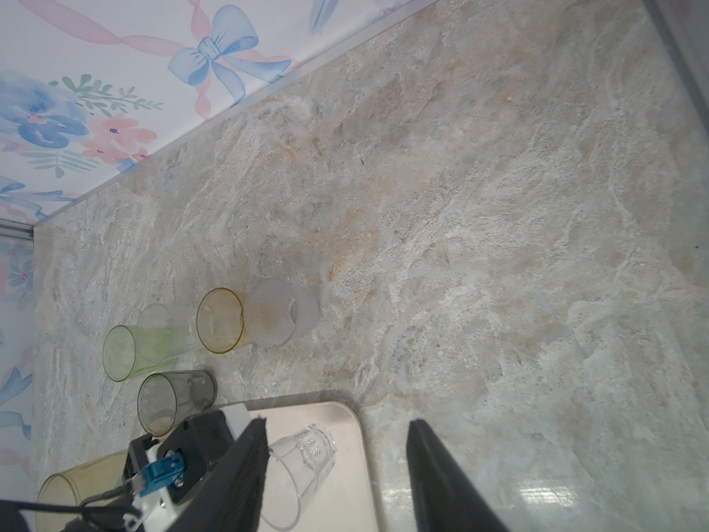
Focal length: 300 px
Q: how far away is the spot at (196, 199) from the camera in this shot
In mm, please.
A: approx. 508mm
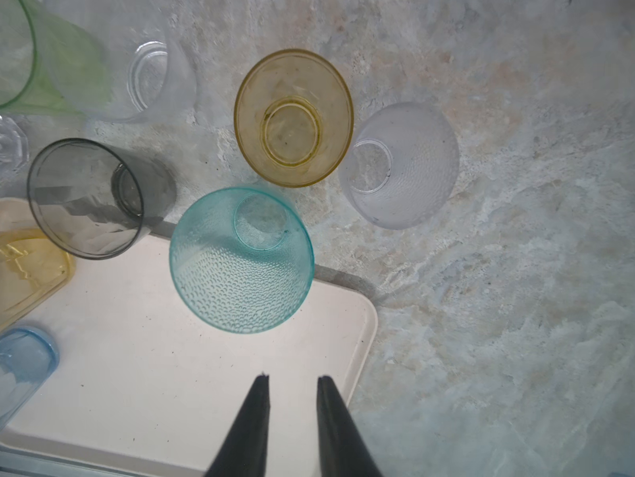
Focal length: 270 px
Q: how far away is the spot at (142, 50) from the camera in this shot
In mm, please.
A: approx. 216mm
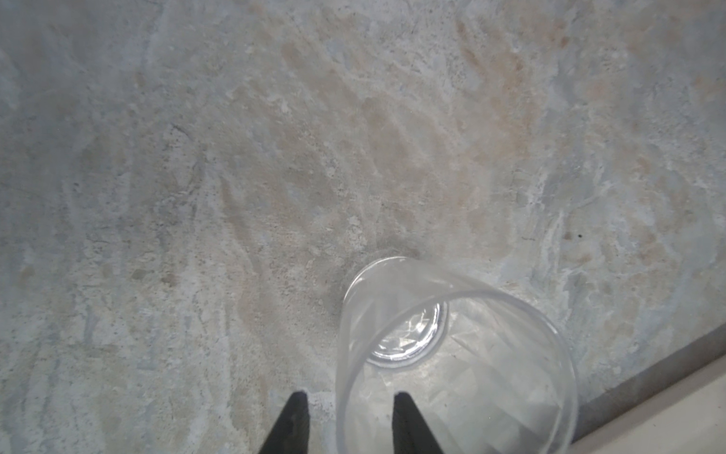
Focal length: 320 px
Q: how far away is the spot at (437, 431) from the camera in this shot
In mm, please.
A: approx. 180mm
